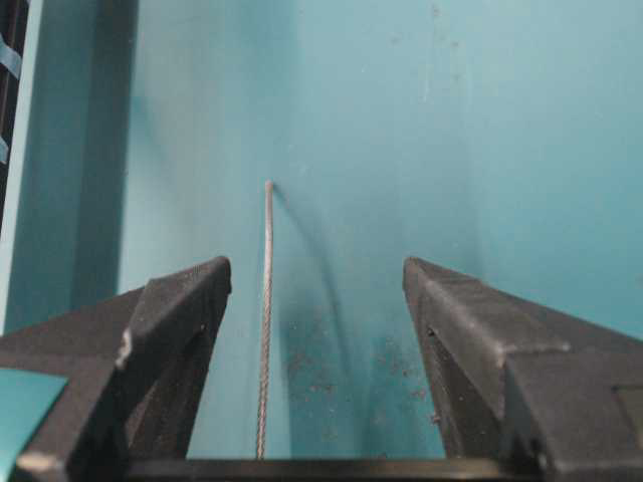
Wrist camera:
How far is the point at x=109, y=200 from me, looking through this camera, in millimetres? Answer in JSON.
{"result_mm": 203}

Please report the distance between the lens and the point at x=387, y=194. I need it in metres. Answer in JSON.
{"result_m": 0.200}

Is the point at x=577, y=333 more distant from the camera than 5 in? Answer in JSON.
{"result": false}

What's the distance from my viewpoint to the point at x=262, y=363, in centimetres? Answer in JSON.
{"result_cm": 18.5}

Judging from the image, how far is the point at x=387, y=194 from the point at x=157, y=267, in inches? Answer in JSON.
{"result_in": 2.9}

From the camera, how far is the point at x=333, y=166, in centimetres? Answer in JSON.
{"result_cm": 20.3}

